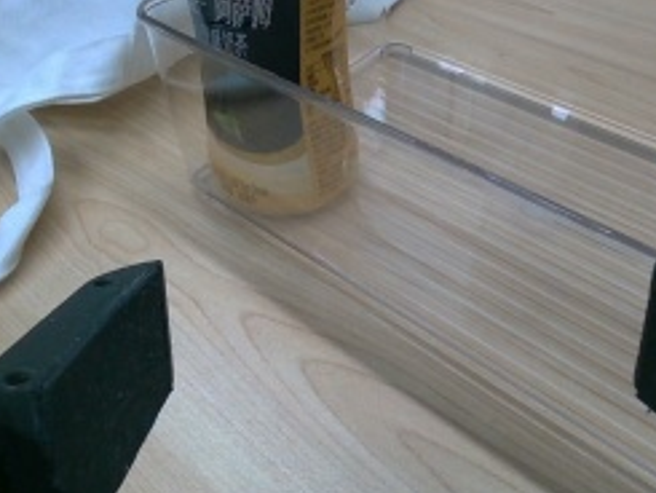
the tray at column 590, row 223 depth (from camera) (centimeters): 12
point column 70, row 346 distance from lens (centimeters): 7
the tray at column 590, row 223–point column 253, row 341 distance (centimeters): 12
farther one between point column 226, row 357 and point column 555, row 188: point column 555, row 188
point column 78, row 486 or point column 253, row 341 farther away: point column 253, row 341
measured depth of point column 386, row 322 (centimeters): 20
